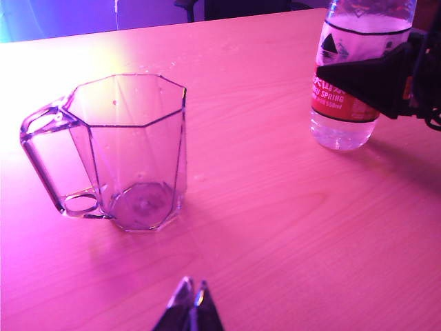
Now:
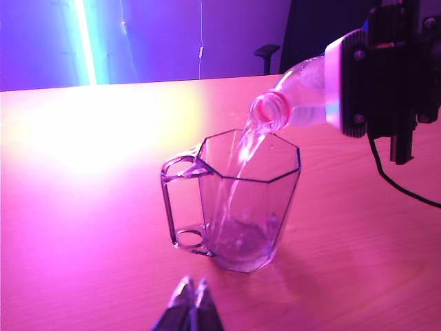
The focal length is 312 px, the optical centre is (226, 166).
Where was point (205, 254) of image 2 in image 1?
[102, 217]
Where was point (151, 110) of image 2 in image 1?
[44, 69]
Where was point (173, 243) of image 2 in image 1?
[60, 210]
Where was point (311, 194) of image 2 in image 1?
[223, 141]
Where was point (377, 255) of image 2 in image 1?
[283, 192]
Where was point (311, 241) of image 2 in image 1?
[220, 187]
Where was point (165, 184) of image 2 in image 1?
[25, 142]
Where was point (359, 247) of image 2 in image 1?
[267, 187]
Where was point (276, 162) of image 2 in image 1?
[168, 107]
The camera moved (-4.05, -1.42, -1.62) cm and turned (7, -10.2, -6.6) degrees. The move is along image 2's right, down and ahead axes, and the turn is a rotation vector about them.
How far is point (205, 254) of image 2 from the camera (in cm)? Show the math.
Match in image 1: (102, 217)
Lens distortion: small
Without the rotation = (102, 217) rotated by (-7, 10.2, 6.6) degrees = (153, 242)
Shift in x = 153 - 205 = -52 px
Pixels from centre = 153 - 226 = -73 px
Depth = (focal length · move right - pixels from centre · move ahead) / shift = (312 · (-4.05) - (-73) · (-1.62)) / (-52) = (-1263.6 - 118.26) / (-52) = -1381.86 / (-52) = 26.6 cm
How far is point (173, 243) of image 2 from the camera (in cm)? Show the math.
Match in image 1: (60, 210)
Lens distortion: small
Without the rotation = (60, 210) rotated by (-7, 10.2, 6.6) degrees = (117, 229)
Shift in x = 117 - 173 = -56 px
Pixels from centre = 117 - 226 = -109 px
Depth = (focal length · move right - pixels from centre · move ahead) / shift = (312 · (-4.05) - (-109) · (-1.62)) / (-56) = (-1263.6 - 176.58) / (-56) = -1440.18 / (-56) = 25.7 cm
